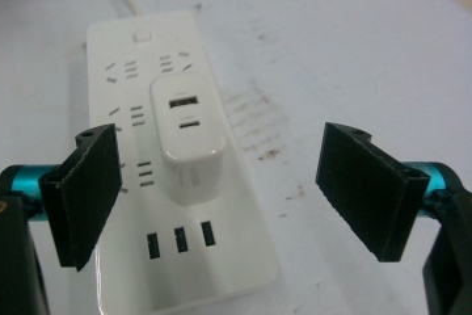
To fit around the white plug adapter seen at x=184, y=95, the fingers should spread 2.6 centimeters.
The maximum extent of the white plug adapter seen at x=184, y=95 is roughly 6.5 centimeters.
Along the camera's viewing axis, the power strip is 13.9 centimeters out.
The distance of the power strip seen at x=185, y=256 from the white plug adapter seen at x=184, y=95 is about 7.7 centimeters.
